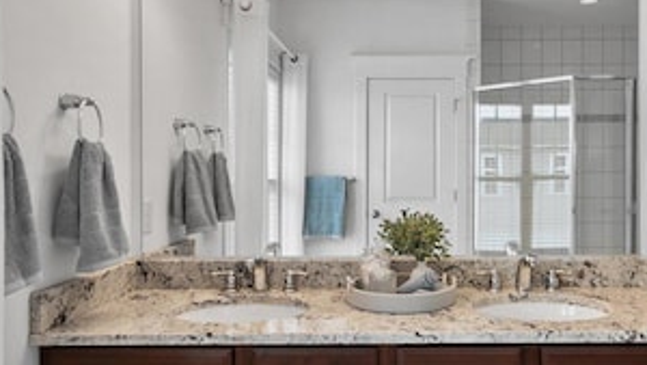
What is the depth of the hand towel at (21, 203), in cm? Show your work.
Edges: (11, 133), (14, 288)
True size ≈ 35.0 cm
Size in pixels = sqrt((14 - 11)^2 + (288 - 133)^2) = 155 px
Focal length ≈ 710 px
Distance = focal length * true size / size in pixels = 710 * 35.0 / 155 = 160.3 cm
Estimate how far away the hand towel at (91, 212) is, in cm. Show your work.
Edges: (75, 140), (100, 269)
True size ≈ 34.9 cm
Size in pixels = sqrt((100 - 75)^2 + (269 - 140)^2) = 131 px
Distance = focal length * true size / size in pixels = 710 * 34.9 / 131 = 189.2 cm
